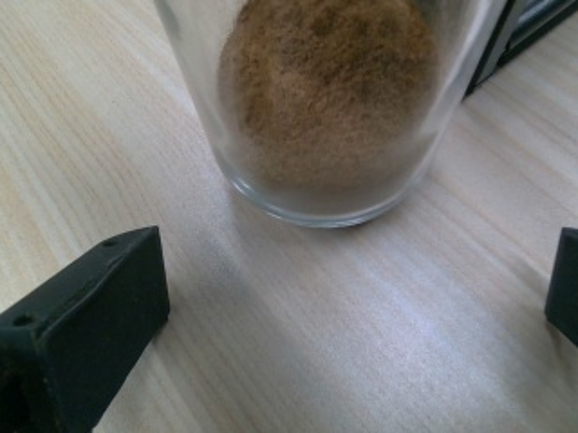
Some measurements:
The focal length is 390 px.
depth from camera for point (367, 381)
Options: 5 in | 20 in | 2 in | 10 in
5 in

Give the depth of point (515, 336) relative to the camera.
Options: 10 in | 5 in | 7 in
5 in

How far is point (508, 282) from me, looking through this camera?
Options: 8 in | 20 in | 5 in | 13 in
5 in

